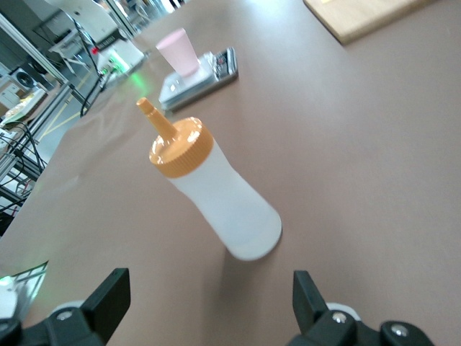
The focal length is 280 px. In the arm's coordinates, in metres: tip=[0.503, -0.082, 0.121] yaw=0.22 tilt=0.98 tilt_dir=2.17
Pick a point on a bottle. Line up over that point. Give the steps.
Bottle: at (186, 153)
Where the gripper would land: (287, 327)
Gap right in the picture: about -0.010 m
Gap up in the picture: about 0.085 m
Picture right, in the arm's axes = (cos(yaw), sin(yaw)) = (cos(0.22), sin(0.22)) = (0.976, 0.218)
Picture up, in the arm's axes = (-sin(yaw), cos(yaw)) = (-0.218, 0.976)
Move = gap right * picture right + gap up * picture up = -0.010 * (0.976, 0.218) + 0.085 * (-0.218, 0.976) = (-0.028, 0.081) m
New position = tip + move = (0.503, -0.082) + (-0.028, 0.081) = (0.475, -0.001) m
Distance to move = sqrt((-0.028)^2 + 0.081^2) = 0.086 m
Lined up before the move (within 0.02 m)? 0.086 >= 0.02, so no
